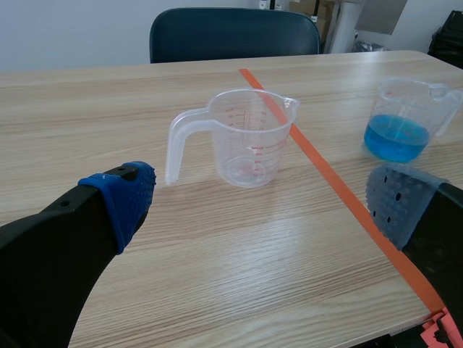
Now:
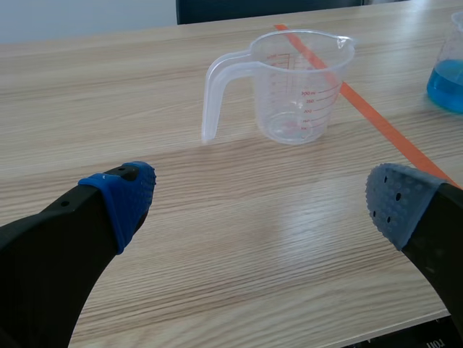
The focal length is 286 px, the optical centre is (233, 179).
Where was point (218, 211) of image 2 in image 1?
[176, 250]
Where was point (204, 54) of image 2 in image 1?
[173, 94]
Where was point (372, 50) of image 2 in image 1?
[323, 98]
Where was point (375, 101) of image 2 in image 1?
[322, 147]
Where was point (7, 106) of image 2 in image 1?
out of view
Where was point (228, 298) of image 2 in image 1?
[181, 332]
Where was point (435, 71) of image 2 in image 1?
[368, 125]
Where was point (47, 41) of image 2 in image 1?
[19, 73]
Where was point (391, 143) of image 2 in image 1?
[332, 187]
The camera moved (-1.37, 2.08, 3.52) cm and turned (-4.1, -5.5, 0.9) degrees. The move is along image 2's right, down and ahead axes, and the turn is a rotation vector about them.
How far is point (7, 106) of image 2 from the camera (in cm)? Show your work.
In image 1: out of view, so can't triangulate
Depth by eye: about 36.7 cm
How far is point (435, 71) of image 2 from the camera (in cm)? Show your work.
In image 1: (368, 125)
Lens distortion: small
Corrected for the turn = (368, 125) rotated by (4.1, 5.5, -0.9) degrees = (405, 97)
Disparity in x = 405 - 435 = -30 px
Pixels from centre = 405 - 233 = 172 px
Depth = (focal length * move right - pixels from centre * move ahead) / disparity = (286 * (-1.37) - 172 * 3.52) / (-30) = (-391.82 - 605.44) / (-30) = -997.26 / (-30) = 33.2 cm
